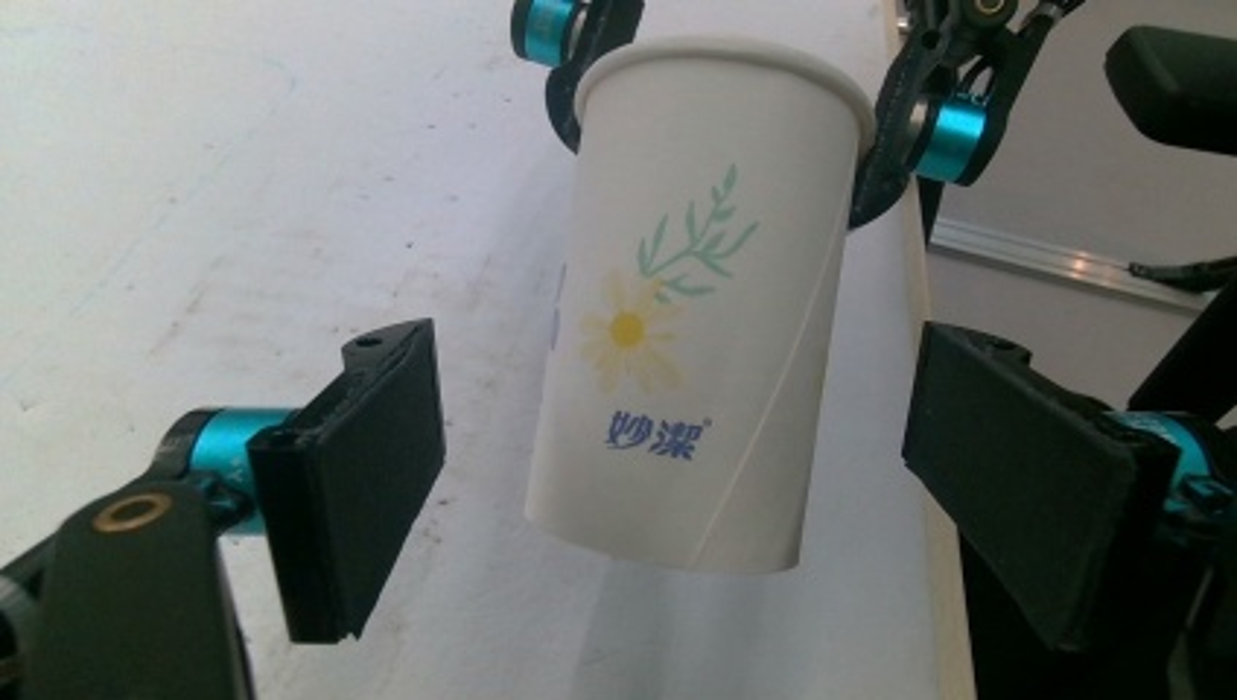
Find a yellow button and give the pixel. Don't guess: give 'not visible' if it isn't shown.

not visible

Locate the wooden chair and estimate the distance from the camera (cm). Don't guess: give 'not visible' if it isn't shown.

not visible

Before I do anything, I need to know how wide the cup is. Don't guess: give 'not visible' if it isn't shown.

I'd estimate 4.7 centimeters.

